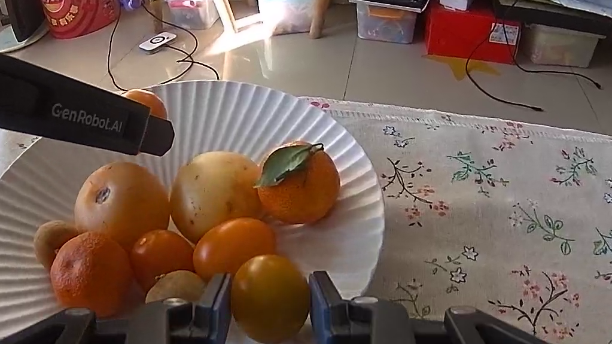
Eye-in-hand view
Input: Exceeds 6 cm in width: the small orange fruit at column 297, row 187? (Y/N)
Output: N
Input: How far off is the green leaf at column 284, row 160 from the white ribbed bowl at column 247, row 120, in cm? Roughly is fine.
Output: 8 cm
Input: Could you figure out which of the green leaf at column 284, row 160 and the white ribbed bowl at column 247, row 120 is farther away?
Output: the white ribbed bowl
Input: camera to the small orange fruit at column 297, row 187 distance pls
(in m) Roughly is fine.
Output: 0.19 m
